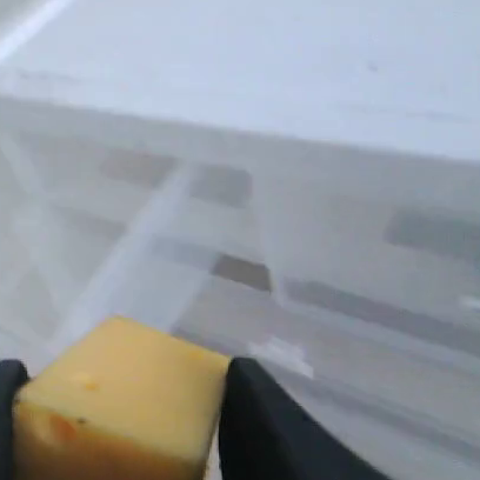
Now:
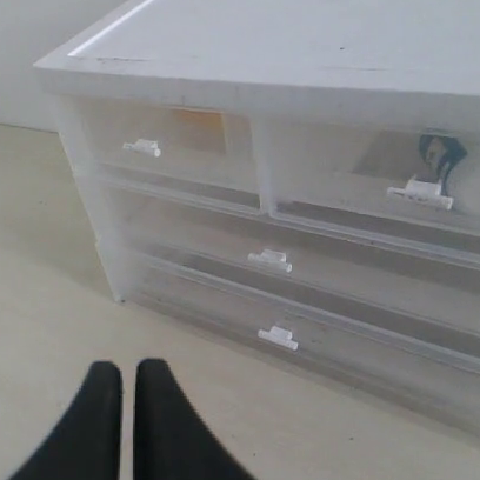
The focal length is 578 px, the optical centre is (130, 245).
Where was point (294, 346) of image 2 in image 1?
hidden
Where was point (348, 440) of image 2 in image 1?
out of view
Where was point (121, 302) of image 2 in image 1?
hidden
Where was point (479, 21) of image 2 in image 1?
out of view
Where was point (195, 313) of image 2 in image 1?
hidden
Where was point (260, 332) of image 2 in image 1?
hidden
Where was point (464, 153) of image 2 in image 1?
out of view
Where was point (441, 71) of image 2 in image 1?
out of view
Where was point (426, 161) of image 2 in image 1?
out of view
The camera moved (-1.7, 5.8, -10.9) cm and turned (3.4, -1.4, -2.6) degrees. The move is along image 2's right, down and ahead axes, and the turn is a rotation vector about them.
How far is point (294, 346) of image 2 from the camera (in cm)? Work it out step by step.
In image 1: hidden, so can't triangulate
Depth by eye ≈ 44.2 cm
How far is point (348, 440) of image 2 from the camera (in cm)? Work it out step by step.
In image 1: out of view, so can't triangulate
Depth by eye ≈ 40.1 cm
